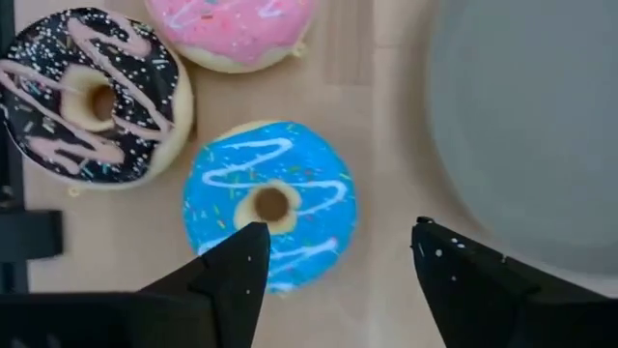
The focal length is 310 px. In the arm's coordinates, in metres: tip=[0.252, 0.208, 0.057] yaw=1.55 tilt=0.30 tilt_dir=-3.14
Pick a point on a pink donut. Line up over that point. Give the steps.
Pink donut: at (237, 29)
Where the gripper would land: (334, 213)
Error right in the picture ≈ -0.043 m
Error up in the picture ≈ 0.079 m
Picture right, in the arm's axes = (cos(yaw), sin(yaw)) = (cos(1.55), sin(1.55)) = (0.021, 1.000)
Picture up, in the arm's axes = (-sin(yaw), cos(yaw)) = (-1.000, 0.021)
Move = error right · picture right + error up · picture up = -0.043 · (0.021, 1.000) + 0.079 · (-1.000, 0.021) = (-0.080, -0.041) m
New position = tip + move = (0.252, 0.208) + (-0.080, -0.041) = (0.172, 0.167) m
Distance to move = √((-0.080)² + (-0.041)²) = 0.090 m
Lined up before the move (within 0.02 m)? 0.090 ≥ 0.02, so no
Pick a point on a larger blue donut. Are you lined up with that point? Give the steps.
Larger blue donut: at (270, 203)
Where the gripper would land: (334, 213)
Error right in the picture ≈ -0.028 m
Error up in the picture ≈ 0.004 m
Picture right, in the arm's axes = (cos(yaw), sin(yaw)) = (cos(1.55), sin(1.55)) = (0.021, 1.000)
Picture up, in the arm's axes = (-sin(yaw), cos(yaw)) = (-1.000, 0.021)
Move = error right · picture right + error up · picture up = -0.028 · (0.021, 1.000) + 0.004 · (-1.000, 0.021) = (-0.005, -0.028) m
New position = tip + move = (0.252, 0.208) + (-0.005, -0.028) = (0.247, 0.180) m
Distance to move = √((-0.005)² + (-0.028)²) = 0.028 m
Lined up (within 0.02 m)? 0.028 ≥ 0.02, so no
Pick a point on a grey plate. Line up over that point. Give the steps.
Grey plate: at (532, 126)
Where the gripper would land: (334, 213)
Error right in the picture ≈ 0.105 m
Error up in the picture ≈ 0.042 m
Picture right, in the arm's axes = (cos(yaw), sin(yaw)) = (cos(1.55), sin(1.55)) = (0.021, 1.000)
Picture up, in the arm's axes = (-sin(yaw), cos(yaw)) = (-1.000, 0.021)
Move = error right · picture right + error up · picture up = 0.105 · (0.021, 1.000) + 0.042 · (-1.000, 0.021) = (-0.040, 0.106) m
New position = tip + move = (0.252, 0.208) + (-0.040, 0.106) = (0.212, 0.314) m
Distance to move = √((-0.040)² + 0.106²) = 0.113 m
Lined up before the move (within 0.02 m)? 0.113 ≥ 0.02, so no
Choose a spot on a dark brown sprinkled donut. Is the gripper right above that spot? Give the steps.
Dark brown sprinkled donut: at (92, 98)
Where the gripper would land: (334, 213)
Error right in the picture ≈ -0.114 m
Error up in the picture ≈ 0.052 m
Picture right, in the arm's axes = (cos(yaw), sin(yaw)) = (cos(1.55), sin(1.55)) = (0.021, 1.000)
Picture up, in the arm's axes = (-sin(yaw), cos(yaw)) = (-1.000, 0.021)
Move = error right · picture right + error up · picture up = -0.114 · (0.021, 1.000) + 0.052 · (-1.000, 0.021) = (-0.054, -0.113) m
New position = tip + move = (0.252, 0.208) + (-0.054, -0.113) = (0.198, 0.095) m
Distance to move = √((-0.054)² + (-0.113)²) = 0.125 m
Lined up (within 0.02 m)? 0.125 ≥ 0.02, so no
